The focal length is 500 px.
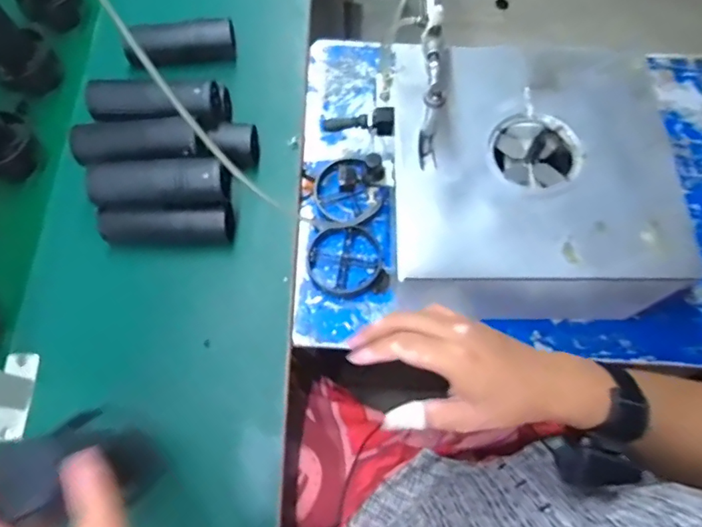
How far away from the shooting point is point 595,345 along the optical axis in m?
0.642

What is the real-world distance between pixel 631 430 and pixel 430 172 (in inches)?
12.39

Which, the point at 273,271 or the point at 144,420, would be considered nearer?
the point at 144,420

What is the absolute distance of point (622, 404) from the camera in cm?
39.5

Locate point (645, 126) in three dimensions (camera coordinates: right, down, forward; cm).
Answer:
(33.6, -15.6, 57.5)

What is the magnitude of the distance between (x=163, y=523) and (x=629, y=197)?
622 millimetres

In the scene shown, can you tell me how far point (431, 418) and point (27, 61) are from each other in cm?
76.6

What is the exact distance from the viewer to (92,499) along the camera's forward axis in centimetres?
36.8

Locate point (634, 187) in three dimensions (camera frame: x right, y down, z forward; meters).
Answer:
(0.305, -0.082, 0.542)

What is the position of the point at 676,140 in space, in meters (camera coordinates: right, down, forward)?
(0.489, -0.184, 0.757)

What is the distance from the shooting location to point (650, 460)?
1.462 ft

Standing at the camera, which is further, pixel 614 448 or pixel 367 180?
pixel 367 180

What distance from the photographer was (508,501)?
0.445 meters

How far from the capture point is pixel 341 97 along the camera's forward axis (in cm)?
78.4

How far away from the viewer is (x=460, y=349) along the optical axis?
383 mm

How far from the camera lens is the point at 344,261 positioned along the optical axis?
68.1 cm

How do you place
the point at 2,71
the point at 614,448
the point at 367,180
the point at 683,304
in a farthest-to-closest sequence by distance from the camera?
the point at 2,71 → the point at 683,304 → the point at 367,180 → the point at 614,448

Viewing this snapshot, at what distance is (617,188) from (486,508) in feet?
1.150

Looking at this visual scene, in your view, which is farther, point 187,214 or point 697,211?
point 697,211

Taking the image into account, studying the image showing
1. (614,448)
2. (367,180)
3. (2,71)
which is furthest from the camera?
(2,71)

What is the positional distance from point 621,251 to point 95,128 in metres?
0.642

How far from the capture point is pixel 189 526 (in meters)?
0.574

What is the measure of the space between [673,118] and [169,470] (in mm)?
862
